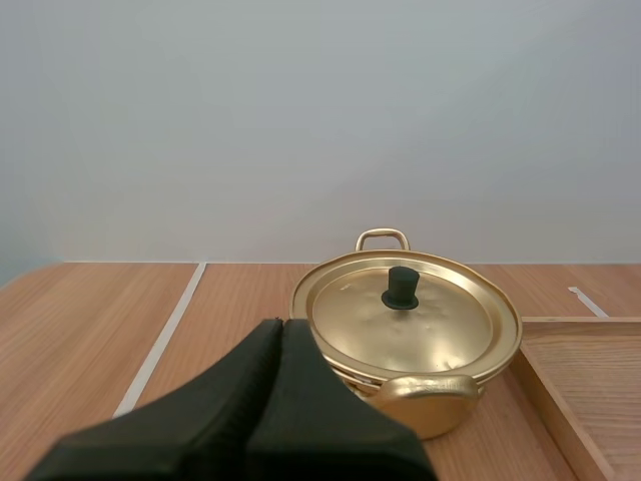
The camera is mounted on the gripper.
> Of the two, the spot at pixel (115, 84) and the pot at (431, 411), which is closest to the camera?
Going with the pot at (431, 411).
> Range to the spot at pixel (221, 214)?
Maybe 48.8cm.
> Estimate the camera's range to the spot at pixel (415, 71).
Roughly 41.7cm.
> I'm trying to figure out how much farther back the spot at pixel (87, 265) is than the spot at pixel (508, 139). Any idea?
Looks like 7.6cm.
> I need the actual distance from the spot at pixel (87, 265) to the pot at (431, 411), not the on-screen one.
Around 48.9cm, point to point.
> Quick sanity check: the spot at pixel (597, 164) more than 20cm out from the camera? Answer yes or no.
yes
